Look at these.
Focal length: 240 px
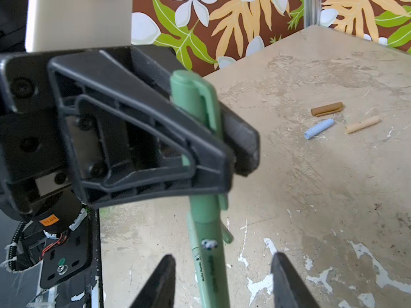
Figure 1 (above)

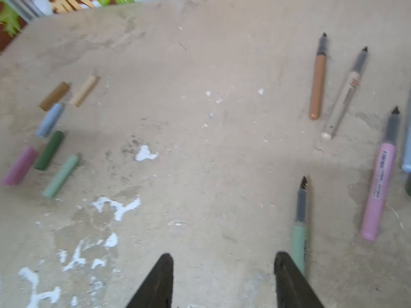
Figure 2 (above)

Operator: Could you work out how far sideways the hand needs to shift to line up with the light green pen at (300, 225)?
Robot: 69 mm to the right
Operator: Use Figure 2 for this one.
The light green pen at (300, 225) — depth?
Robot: 201 mm
